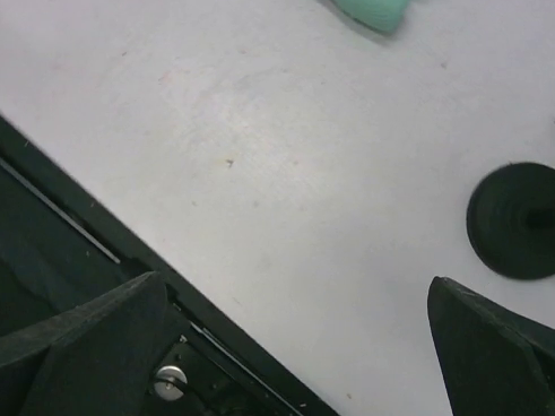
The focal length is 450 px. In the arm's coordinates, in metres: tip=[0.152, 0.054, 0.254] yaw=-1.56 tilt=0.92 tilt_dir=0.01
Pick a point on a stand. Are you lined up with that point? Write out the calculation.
Stand: pixel (529, 217)
Where the gripper would land if it went straight down: (299, 263)
Gap right in the picture ~ 0.206 m
Gap up in the picture ~ 0.041 m
Picture right, in the arm's axes = (cos(yaw), sin(yaw)) = (cos(-1.56), sin(-1.56)) = (0.011, -1.000)
Picture up, in the arm's axes = (-sin(yaw), cos(yaw)) = (1.000, 0.011)
Move = gap right * picture right + gap up * picture up = 0.206 * (0.011, -1.000) + 0.041 * (1.000, 0.011) = (0.043, -0.206) m
Target = tip + move = (0.152, 0.054) + (0.043, -0.206) = (0.195, -0.152) m
Length of the move = sqrt(0.043**2 + (-0.206)**2) = 0.210 m
Lined up (within 0.02 m)? 0.210 >= 0.02, so no
